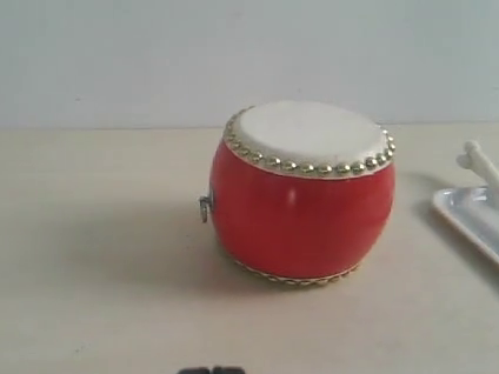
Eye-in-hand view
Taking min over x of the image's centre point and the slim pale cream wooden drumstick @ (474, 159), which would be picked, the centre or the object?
the centre
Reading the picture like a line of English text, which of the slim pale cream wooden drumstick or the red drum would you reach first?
the red drum
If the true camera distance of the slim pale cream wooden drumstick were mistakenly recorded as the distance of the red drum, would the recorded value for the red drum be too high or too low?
too high
